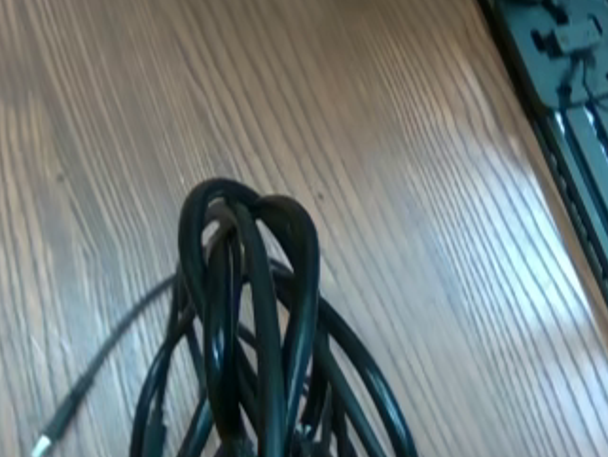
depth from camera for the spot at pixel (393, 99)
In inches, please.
16 inches
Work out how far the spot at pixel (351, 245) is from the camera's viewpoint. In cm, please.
38 centimeters
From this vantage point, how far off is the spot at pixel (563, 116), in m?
0.39 meters
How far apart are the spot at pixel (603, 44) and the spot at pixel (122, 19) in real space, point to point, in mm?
306 millimeters
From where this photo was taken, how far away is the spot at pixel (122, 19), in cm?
40 centimeters
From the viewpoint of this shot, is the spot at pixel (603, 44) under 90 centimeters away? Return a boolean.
true
